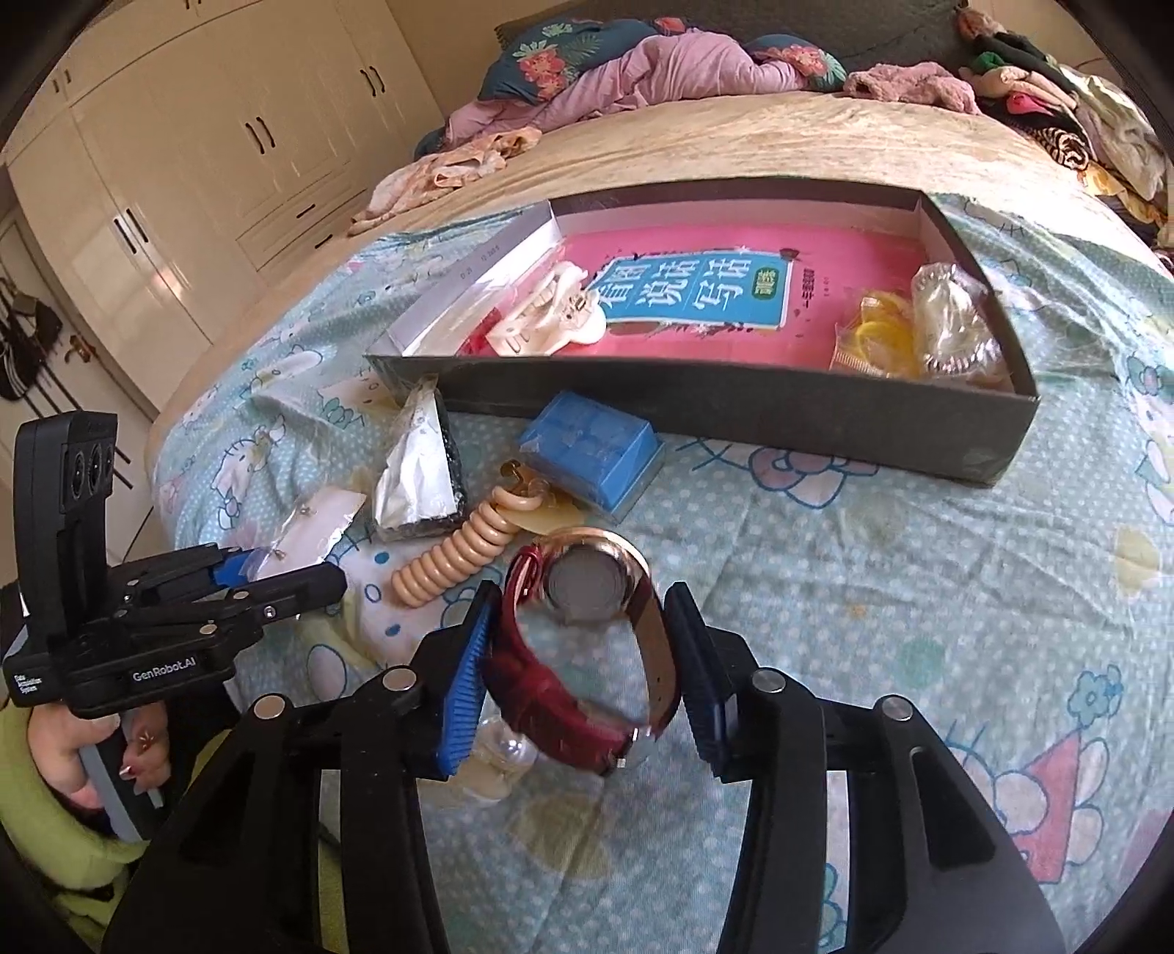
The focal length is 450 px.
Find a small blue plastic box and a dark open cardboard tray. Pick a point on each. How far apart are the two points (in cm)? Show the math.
Small blue plastic box: pixel (591, 448), depth ≈ 14.8 cm
Dark open cardboard tray: pixel (734, 404), depth ≈ 14.2 cm
Difference across the image ≈ 4.9 cm
Depth difference = 14.8 - 14.2 = 0.6 cm
Straight-line distance = sqrt(difference across the image^2 + depth difference^2) = sqrt(4.9^2 + 0.6^2) = 4.9 cm
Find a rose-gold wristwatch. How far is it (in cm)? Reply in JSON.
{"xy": [588, 639], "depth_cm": 13.7}
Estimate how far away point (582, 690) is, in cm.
12.8
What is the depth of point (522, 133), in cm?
89.1
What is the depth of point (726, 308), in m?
0.209
